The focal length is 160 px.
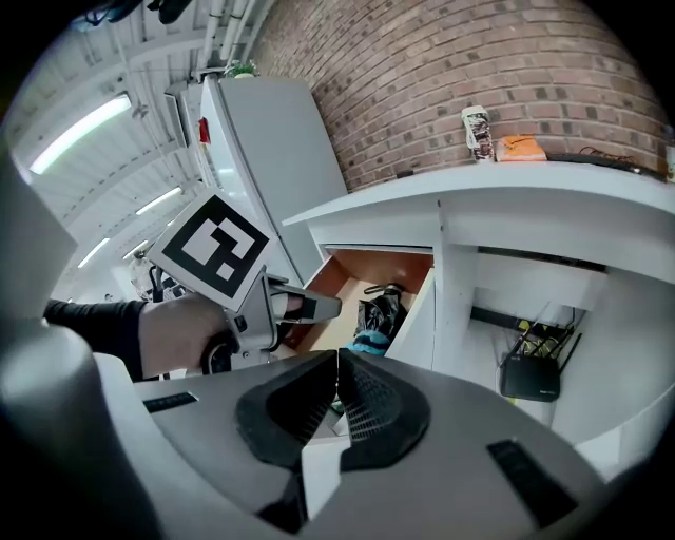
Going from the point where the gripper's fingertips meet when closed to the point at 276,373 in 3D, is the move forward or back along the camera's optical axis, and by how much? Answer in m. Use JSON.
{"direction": "back", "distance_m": 0.037}

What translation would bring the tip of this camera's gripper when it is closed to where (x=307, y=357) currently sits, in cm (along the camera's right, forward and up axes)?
(-1.3, -1.2, -0.2)

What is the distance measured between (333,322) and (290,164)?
67.6cm

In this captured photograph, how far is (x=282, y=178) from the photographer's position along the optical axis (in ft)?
1.995

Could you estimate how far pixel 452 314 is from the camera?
29.6 cm

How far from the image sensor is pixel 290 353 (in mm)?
390

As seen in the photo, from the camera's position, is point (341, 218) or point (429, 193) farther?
point (341, 218)

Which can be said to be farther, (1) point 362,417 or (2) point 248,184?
(2) point 248,184

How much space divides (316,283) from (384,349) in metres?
0.240

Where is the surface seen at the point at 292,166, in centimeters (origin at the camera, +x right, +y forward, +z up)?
(-20.5, 62.5, 46.9)

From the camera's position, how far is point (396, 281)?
327 mm

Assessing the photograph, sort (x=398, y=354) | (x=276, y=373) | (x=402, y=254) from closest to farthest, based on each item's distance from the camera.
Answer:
(x=276, y=373) → (x=398, y=354) → (x=402, y=254)

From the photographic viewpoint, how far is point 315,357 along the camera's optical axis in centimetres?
9.4

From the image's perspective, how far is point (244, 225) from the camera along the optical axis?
103mm

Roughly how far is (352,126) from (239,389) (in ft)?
3.237

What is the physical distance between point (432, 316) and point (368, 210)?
20.4 cm

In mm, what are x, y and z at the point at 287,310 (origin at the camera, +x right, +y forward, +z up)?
(-46, 138, -36)

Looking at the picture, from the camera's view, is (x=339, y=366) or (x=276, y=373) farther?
(x=339, y=366)

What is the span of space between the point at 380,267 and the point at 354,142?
2.475 feet

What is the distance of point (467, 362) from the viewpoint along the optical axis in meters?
0.542

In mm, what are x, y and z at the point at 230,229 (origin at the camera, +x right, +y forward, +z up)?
(-75, 96, 29)

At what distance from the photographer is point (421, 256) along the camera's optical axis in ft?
0.740

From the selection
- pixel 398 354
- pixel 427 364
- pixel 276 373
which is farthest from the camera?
pixel 427 364

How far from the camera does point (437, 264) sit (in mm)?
199

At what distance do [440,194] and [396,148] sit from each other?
63.9 centimetres

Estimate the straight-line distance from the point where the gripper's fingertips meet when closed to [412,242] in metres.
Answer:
0.178

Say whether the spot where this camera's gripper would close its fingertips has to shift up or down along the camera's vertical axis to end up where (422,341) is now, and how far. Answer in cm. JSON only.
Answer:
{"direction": "down", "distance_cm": 6.1}
